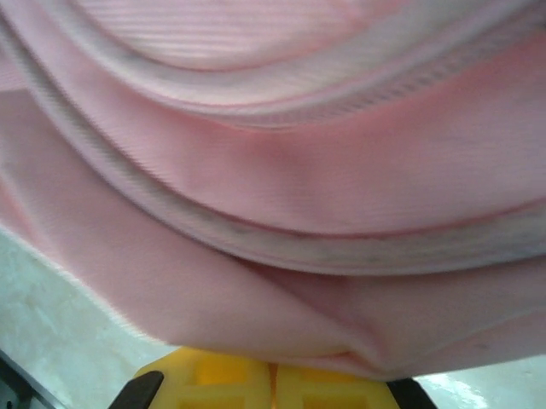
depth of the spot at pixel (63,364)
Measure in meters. 0.254 meters
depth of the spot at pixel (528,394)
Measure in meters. 0.136 meters
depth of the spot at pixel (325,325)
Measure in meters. 0.068 meters
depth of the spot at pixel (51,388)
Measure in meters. 0.262 meters
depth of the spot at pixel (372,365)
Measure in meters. 0.065 meters
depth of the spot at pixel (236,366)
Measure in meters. 0.066 meters
